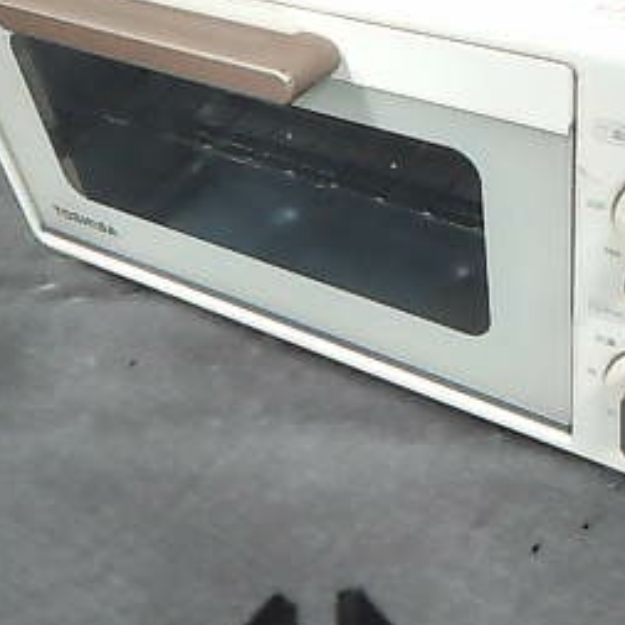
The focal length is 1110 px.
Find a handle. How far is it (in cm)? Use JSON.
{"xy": [223, 55], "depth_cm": 35.5}
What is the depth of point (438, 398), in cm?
46.4
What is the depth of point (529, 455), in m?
0.46
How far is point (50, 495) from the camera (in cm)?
48.6
